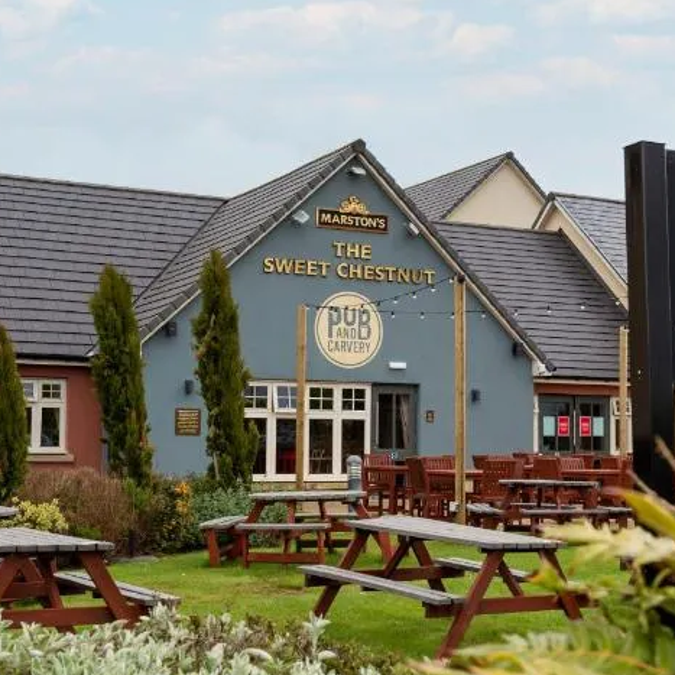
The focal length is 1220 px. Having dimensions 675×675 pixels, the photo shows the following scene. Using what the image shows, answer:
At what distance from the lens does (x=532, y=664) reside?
5.98ft

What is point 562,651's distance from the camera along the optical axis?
194 cm

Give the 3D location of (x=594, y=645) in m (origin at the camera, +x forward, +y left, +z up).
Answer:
(2.04, -0.43, -0.52)

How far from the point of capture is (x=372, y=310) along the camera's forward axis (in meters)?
23.2

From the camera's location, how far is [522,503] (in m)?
16.8

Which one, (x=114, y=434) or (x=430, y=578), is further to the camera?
(x=114, y=434)

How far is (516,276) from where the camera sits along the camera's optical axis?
2767 centimetres

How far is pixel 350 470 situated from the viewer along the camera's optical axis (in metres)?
15.3

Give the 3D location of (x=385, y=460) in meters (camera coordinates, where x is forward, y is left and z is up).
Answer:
(19.81, -0.78, -2.00)

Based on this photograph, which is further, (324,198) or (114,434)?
(324,198)

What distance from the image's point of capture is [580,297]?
2791 centimetres

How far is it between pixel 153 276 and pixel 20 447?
902cm

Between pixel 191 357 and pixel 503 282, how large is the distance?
342 inches

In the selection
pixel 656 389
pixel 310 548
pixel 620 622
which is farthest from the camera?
pixel 310 548

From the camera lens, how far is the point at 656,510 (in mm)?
1847

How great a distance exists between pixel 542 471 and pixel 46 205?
1251 cm

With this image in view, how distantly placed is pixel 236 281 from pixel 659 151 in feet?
60.3

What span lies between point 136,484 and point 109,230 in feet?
30.6

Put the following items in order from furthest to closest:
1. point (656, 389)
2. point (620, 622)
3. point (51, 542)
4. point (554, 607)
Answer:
point (554, 607) → point (51, 542) → point (656, 389) → point (620, 622)

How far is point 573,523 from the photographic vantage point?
7.04 ft

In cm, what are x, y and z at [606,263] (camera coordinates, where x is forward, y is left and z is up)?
(2829, -623, 171)

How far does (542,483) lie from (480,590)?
727cm

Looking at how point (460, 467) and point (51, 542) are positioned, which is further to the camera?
point (460, 467)
